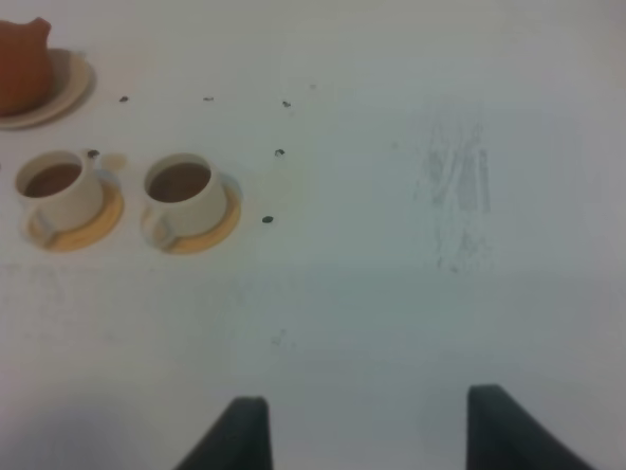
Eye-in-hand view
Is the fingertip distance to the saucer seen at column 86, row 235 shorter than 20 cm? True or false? False.
